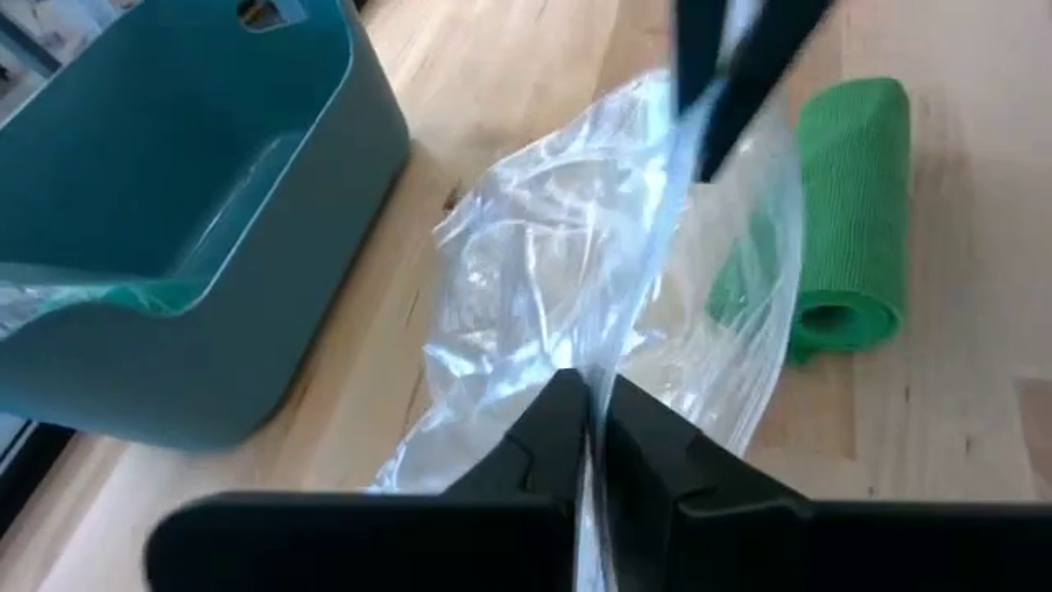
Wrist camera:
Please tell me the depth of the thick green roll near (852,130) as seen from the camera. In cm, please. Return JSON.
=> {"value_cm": 19}
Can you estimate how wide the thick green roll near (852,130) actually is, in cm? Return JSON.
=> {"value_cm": 3}
